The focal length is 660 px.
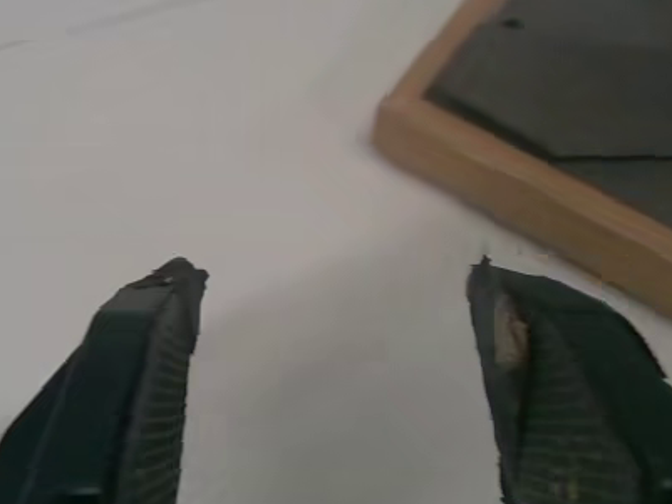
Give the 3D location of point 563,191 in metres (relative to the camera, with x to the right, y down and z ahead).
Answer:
(0.053, -0.014, 0.158)

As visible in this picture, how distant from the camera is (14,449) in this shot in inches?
2.46

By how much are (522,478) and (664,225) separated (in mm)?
95

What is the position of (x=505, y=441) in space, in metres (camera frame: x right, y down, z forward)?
(0.021, 0.024, 0.086)

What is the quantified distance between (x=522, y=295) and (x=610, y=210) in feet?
0.268

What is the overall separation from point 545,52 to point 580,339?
125 mm

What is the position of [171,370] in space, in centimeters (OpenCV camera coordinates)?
(-2.0, 1.5, 8.0)

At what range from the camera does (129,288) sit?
84mm

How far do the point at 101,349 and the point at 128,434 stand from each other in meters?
0.011

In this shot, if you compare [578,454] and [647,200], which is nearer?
[578,454]

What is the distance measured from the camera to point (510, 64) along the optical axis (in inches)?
6.93

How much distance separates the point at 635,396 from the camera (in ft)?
0.222

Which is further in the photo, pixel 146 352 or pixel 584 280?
pixel 584 280

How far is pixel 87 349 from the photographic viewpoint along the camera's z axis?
7.1 centimetres

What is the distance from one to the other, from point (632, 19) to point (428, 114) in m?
0.072

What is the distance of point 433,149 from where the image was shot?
16.8 cm

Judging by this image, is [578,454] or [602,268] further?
[602,268]

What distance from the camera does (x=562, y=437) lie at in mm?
73

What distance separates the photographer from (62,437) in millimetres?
61

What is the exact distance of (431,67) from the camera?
0.173 m
